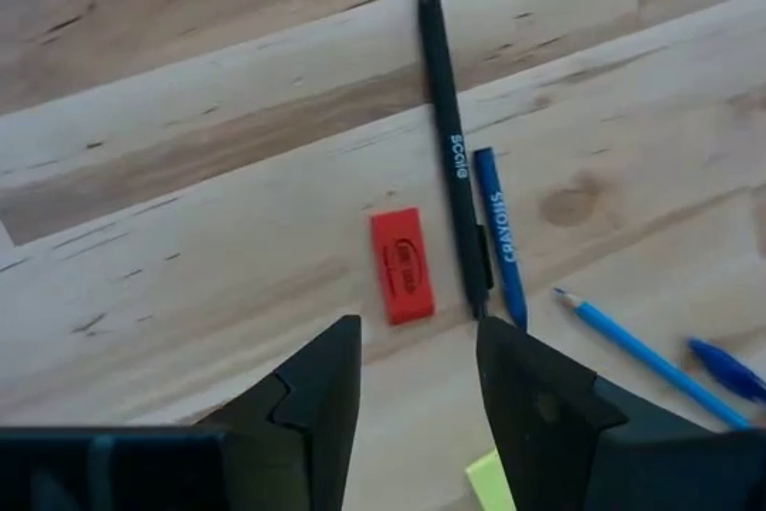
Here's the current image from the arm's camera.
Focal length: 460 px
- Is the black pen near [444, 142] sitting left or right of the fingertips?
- right
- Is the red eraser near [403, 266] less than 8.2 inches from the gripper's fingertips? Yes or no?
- yes
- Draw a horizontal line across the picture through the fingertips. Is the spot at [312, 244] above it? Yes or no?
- yes
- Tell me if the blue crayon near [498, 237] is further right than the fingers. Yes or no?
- yes
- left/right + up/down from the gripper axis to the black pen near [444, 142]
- right: 0.6 inches, up: 1.4 inches
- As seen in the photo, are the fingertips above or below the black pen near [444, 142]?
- below
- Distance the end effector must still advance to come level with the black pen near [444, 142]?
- 4.0 inches
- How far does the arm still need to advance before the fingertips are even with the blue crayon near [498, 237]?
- 3.8 inches
